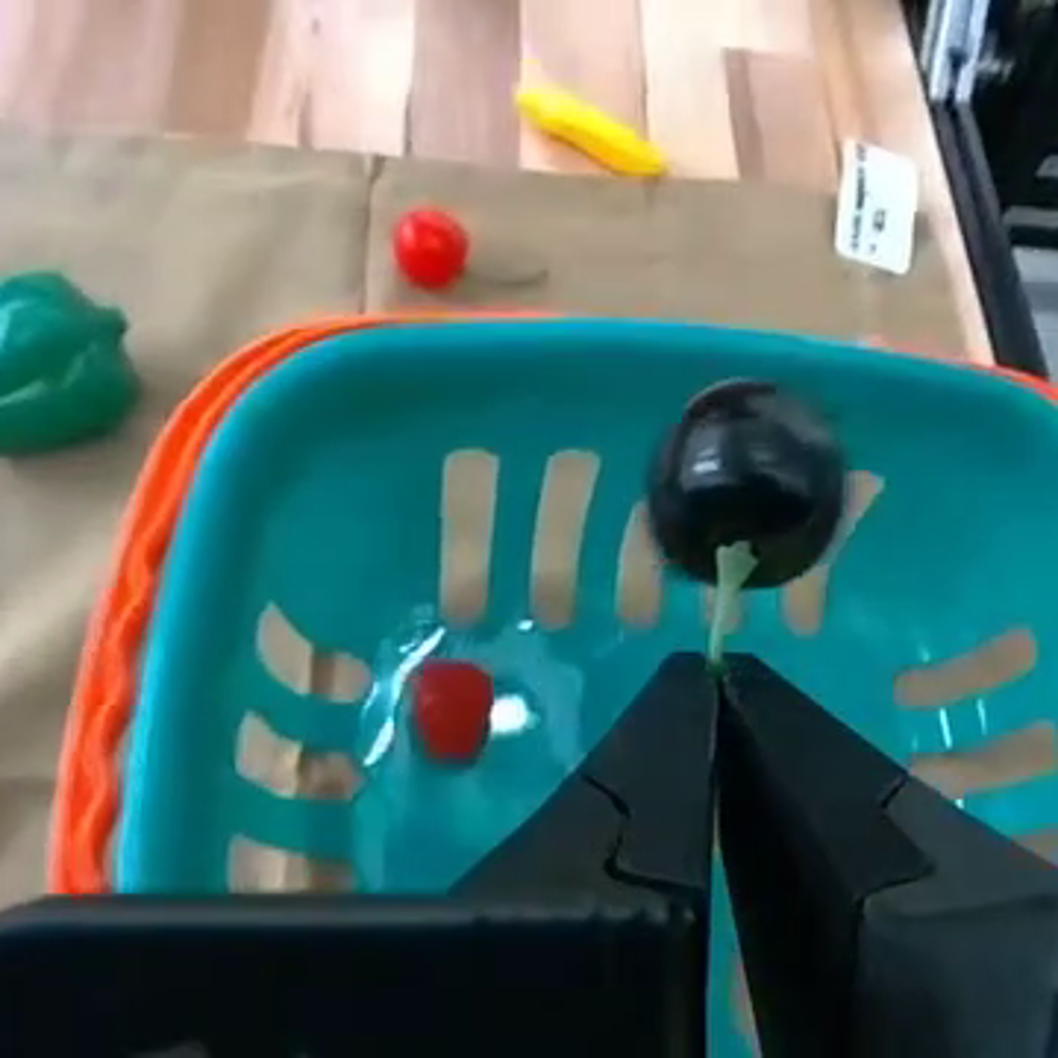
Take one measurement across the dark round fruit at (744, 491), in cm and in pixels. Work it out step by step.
Actual size: about 2.4 cm
Endpoints: (674, 563), (821, 415)
Size in the image = sqrt((821 - 674)^2 + (563 - 415)^2) = 209 px
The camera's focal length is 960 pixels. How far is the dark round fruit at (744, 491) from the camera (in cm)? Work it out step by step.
Depth = focal length * actual size / size in the image = 960 * 2.4 / 209 = 11.0 cm
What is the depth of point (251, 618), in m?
0.209
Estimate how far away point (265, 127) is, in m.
0.351
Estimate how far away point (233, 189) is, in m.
0.335
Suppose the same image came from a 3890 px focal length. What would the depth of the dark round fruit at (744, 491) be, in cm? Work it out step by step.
Depth = focal length * actual size / size in the image = 3890 * 2.4 / 209 = 44.7 cm
